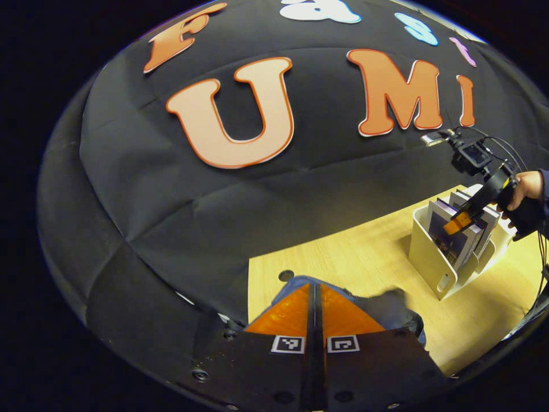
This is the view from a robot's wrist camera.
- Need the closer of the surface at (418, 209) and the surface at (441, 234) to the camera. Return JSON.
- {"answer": "surface at (441, 234)"}
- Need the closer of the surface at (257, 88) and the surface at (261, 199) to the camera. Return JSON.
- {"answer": "surface at (257, 88)"}
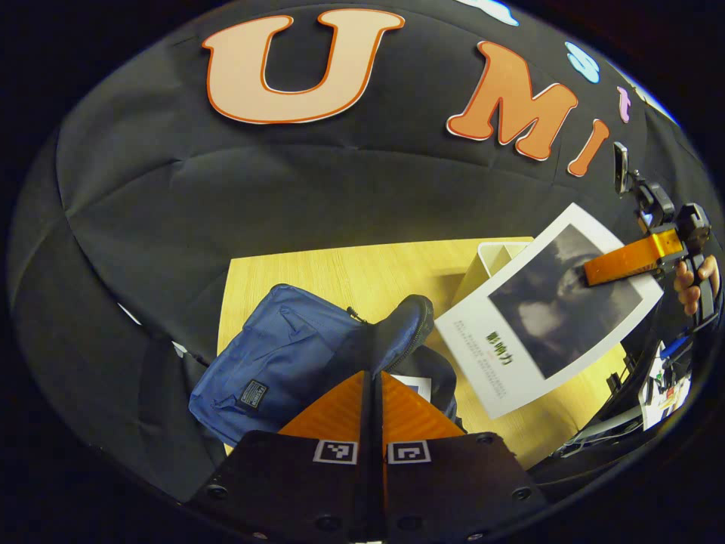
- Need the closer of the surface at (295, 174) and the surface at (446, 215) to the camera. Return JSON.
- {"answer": "surface at (295, 174)"}
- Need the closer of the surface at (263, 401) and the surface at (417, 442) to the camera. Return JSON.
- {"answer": "surface at (417, 442)"}
